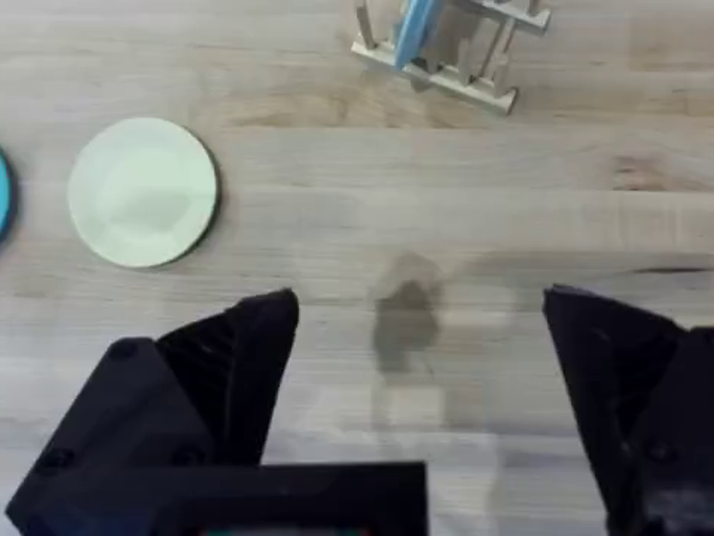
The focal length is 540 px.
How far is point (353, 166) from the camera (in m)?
0.41
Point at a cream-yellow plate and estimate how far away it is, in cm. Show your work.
Location: (145, 186)
Endpoints: (89, 246), (196, 140)
Apparent size = sqrt((196 - 89)**2 + (246 - 140)**2) = 151 px
Physical size ~ 11.4 cm
Distance = focal length * physical size / apparent size = 540 * 11.4 / 151 = 40.8 cm
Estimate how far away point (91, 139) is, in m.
0.43
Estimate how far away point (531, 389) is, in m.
0.40
